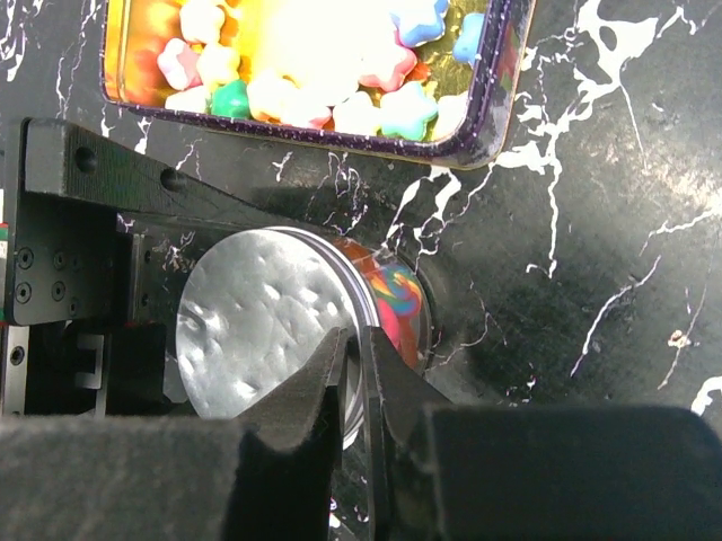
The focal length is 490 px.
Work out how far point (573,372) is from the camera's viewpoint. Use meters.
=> About 0.189 m.
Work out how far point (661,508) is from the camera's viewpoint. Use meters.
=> About 0.030 m.
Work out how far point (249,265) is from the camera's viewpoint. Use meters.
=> About 0.171 m.
